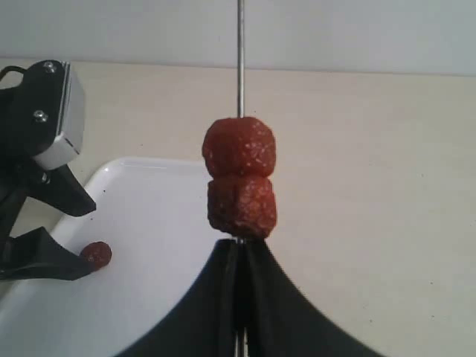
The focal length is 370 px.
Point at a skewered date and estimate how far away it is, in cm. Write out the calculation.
Position in the image: (242, 204)
Opposite edges: (207, 205), (275, 207)
Apparent size = sqrt((275 - 207)^2 + (207 - 205)^2) = 68 px
True size: about 2.1 cm
Depth = focal length * true size / apparent size = 370 * 2.1 / 68 = 11.4 cm
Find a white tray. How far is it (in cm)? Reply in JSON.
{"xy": [149, 216], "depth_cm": 35.4}
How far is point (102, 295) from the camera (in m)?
0.303
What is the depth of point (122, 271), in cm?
31.6
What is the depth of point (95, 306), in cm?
29.8
